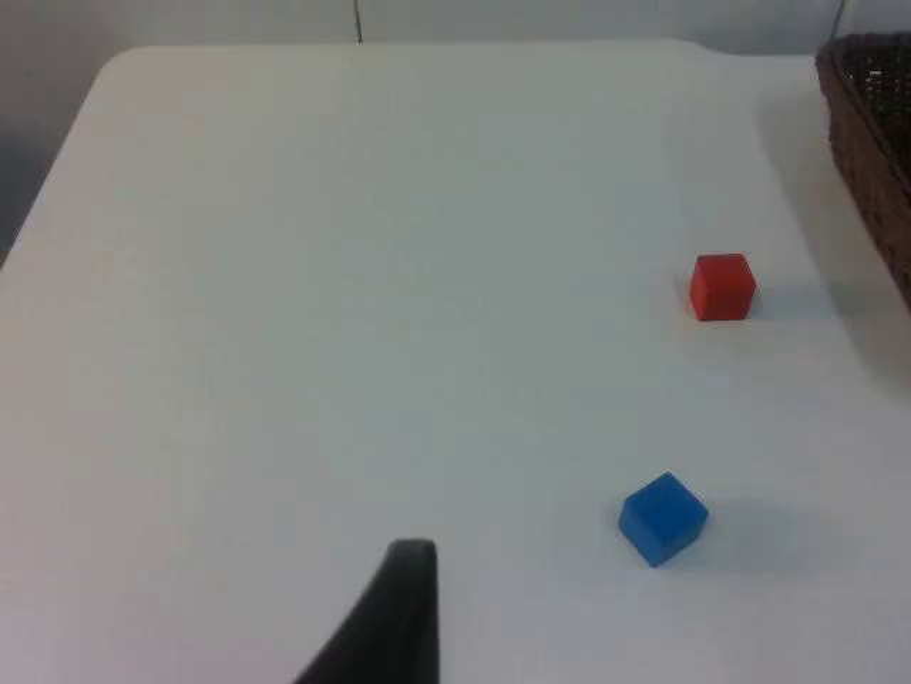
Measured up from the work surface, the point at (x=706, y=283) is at 2.8 cm.
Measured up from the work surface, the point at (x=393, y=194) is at 0.0 cm.
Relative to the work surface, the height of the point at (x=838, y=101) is 6.4 cm.
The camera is 39.5 cm above the work surface.
